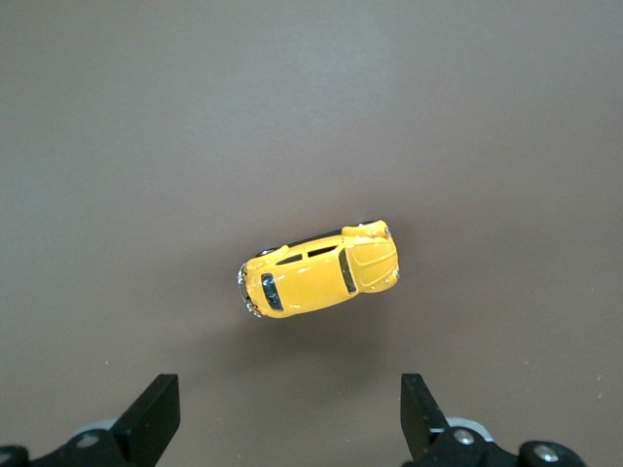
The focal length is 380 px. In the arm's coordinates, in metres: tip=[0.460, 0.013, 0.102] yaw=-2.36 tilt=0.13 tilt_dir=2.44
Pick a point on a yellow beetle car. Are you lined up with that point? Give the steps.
Yellow beetle car: pixel (310, 274)
Spot straight below the gripper: (296, 309)
Error right in the image ≈ 0.010 m
Error up in the image ≈ 0.023 m
Image right, in the arm's axes = (cos(yaw), sin(yaw)) = (cos(-2.36), sin(-2.36)) = (-0.710, -0.704)
Image up, in the arm's axes = (-sin(yaw), cos(yaw)) = (0.704, -0.710)
Move = error right * image right + error up * image up = 0.010 * (-0.710, -0.704) + 0.023 * (0.704, -0.710) = (0.009, -0.023) m
Target = tip + move = (0.460, 0.013) + (0.009, -0.023) = (0.469, -0.010) m
Length of the move = sqrt(0.009^2 + (-0.023)^2) = 0.025 m
Lined up (within 0.02 m)? 0.025 >= 0.02, so no
